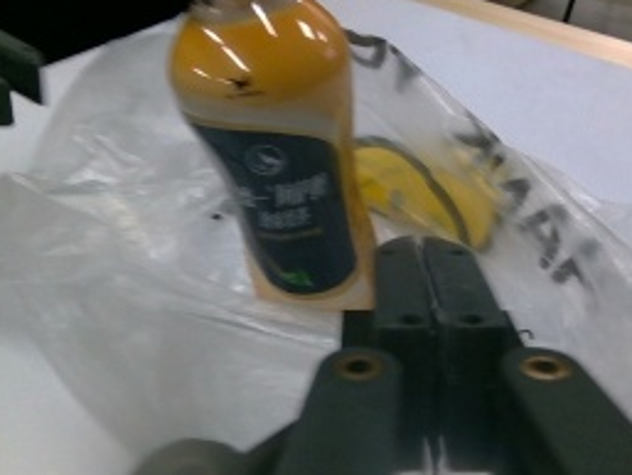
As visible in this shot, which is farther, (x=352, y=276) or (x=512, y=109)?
(x=512, y=109)

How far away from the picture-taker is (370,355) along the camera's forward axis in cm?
7.3

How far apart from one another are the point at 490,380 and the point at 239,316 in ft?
0.60

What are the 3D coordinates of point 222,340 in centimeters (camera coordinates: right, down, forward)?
(-4.0, 4.6, 24.0)

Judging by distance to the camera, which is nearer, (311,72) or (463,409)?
(463,409)

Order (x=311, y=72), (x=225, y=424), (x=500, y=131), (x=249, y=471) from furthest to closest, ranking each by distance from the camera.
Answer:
(x=500, y=131)
(x=225, y=424)
(x=311, y=72)
(x=249, y=471)

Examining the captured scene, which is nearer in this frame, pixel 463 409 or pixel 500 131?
pixel 463 409

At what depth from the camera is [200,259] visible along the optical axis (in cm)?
27.7

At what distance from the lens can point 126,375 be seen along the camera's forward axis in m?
0.24

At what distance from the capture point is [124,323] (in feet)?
0.85

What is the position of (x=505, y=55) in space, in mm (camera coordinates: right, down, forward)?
(143, -137, 392)

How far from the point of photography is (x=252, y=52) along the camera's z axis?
0.499 ft

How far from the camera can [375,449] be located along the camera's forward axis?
5.5 centimetres

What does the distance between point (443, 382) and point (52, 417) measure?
0.699 feet

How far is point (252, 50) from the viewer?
0.499 feet

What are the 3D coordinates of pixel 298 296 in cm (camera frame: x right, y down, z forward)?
(-0.6, 2.4, 21.8)

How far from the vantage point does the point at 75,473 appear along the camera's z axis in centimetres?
21.4

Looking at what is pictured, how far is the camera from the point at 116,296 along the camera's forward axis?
0.27m

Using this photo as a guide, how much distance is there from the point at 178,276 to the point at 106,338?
0.138 feet

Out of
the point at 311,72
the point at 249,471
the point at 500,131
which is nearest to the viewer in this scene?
the point at 249,471

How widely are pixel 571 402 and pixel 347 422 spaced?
0.03m

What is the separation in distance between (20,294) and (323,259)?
0.595 ft
